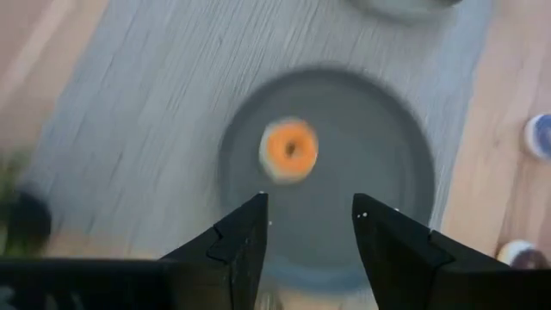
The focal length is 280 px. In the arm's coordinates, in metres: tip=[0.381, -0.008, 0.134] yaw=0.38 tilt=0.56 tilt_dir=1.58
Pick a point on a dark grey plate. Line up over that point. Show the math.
Dark grey plate: at (374, 162)
Going straight down, the gripper lands at: (254, 205)
Offset right in the image ≈ 0.117 m
Offset up in the image ≈ 0.042 m
Image right, in the arm's axes = (cos(yaw), sin(yaw)) = (cos(0.38), sin(0.38)) = (0.929, 0.371)
Image up, in the arm's axes = (-sin(yaw), cos(yaw)) = (-0.371, 0.929)
Move = offset right · image right + offset up · image up = 0.117 · (0.929, 0.371) + 0.042 · (-0.371, 0.929) = (0.093, 0.082) m
Target = tip + move = (0.381, -0.008) + (0.093, 0.082) = (0.474, 0.074) m
Distance to move = √(0.093² + 0.082²) = 0.124 m
Lined up before the move (within 0.02 m)? 0.124 ≥ 0.02, so no
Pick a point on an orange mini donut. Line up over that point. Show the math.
Orange mini donut: at (287, 151)
Going straight down, the gripper lands at: (254, 205)
Offset right in the image ≈ 0.025 m
Offset up in the image ≈ 0.046 m
Image right, in the arm's axes = (cos(yaw), sin(yaw)) = (cos(0.38), sin(0.38)) = (0.929, 0.371)
Image up, in the arm's axes = (-sin(yaw), cos(yaw)) = (-0.371, 0.929)
Move = offset right · image right + offset up · image up = 0.025 · (0.929, 0.371) + 0.046 · (-0.371, 0.929) = (0.006, 0.052) m
Target = tip + move = (0.381, -0.008) + (0.006, 0.052) = (0.387, 0.044) m
Distance to move = √(0.006² + 0.052²) = 0.052 m
Lined up before the move (within 0.02 m)? 0.052 ≥ 0.02, so no
